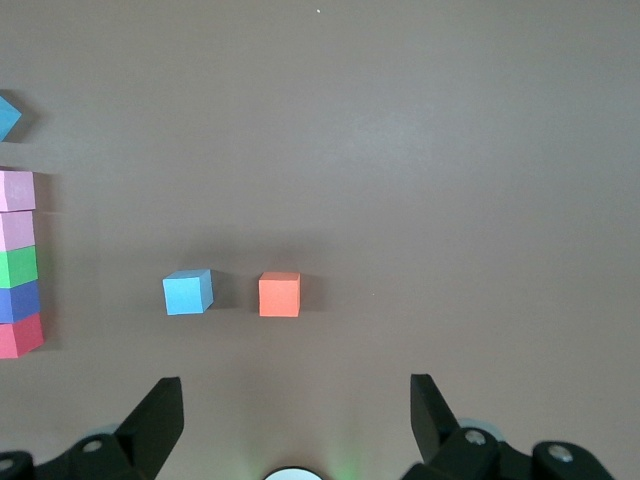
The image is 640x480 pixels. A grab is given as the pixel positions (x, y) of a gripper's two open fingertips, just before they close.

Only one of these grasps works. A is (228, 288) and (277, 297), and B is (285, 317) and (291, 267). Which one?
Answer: B

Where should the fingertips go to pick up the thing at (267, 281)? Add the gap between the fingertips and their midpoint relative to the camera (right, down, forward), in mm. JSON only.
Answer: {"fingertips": [[256, 292], [305, 293]], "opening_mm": 82, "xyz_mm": [-68, 85, 645]}

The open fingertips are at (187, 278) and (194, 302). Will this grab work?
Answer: No

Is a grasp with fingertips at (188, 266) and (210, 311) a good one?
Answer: Yes

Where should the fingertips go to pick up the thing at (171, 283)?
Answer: [[181, 265], [201, 315]]

